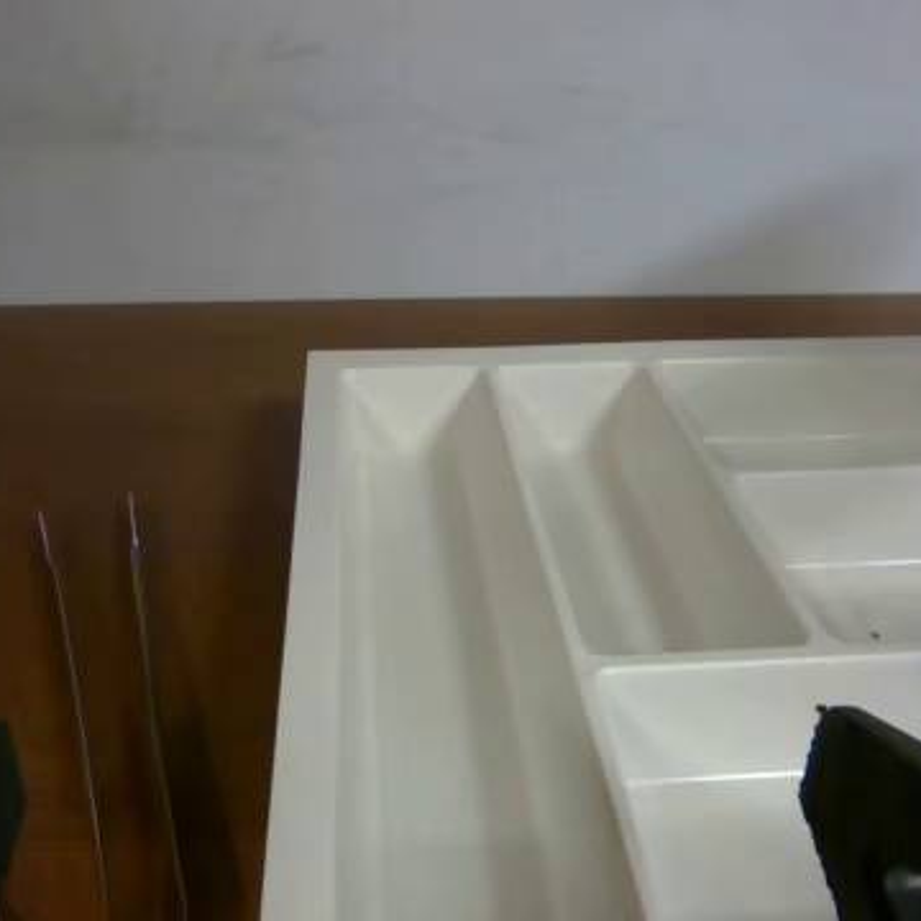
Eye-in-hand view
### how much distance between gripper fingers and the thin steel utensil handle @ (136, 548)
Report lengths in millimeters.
about 307 mm

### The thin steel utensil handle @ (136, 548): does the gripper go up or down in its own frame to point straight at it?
down

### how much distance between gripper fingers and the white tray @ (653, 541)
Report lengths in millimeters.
about 296 mm

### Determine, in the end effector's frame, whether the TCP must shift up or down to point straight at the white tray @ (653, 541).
down

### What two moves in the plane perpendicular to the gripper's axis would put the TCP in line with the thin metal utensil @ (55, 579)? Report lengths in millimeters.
left 158 mm / down 131 mm

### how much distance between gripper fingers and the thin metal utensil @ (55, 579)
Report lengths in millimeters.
about 307 mm

